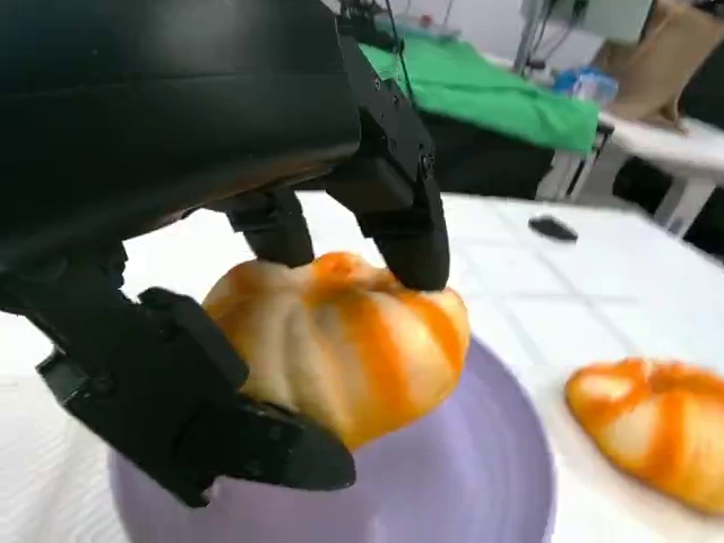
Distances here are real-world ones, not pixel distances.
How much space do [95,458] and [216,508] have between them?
0.06 m

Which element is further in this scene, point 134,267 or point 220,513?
point 134,267

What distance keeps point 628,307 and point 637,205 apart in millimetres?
1397

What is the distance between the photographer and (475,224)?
19.81 inches

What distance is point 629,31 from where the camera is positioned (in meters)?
0.95

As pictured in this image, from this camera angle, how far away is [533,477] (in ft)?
0.67

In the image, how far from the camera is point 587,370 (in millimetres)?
269

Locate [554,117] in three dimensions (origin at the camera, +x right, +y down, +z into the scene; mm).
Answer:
(299, -251, 708)

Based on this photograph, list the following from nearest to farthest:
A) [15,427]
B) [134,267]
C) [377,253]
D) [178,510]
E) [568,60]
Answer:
[178,510], [15,427], [134,267], [377,253], [568,60]

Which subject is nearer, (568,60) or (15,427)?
(15,427)

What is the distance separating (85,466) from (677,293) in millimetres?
513

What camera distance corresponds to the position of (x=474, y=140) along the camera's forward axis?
708 mm

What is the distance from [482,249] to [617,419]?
0.24 m

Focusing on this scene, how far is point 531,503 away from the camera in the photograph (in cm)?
19.4

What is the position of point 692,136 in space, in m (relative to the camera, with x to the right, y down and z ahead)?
(0.745, -0.315, 1.010)

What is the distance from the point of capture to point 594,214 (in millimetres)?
613

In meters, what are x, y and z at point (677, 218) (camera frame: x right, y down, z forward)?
(0.700, -0.124, 0.998)

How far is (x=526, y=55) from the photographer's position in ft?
3.98

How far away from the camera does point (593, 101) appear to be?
3.362 ft

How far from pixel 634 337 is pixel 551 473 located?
0.21 m

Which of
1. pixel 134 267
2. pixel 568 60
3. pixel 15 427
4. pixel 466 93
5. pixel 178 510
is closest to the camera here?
pixel 178 510

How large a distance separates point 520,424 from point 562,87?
1076 millimetres

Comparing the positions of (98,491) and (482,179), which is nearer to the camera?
(98,491)
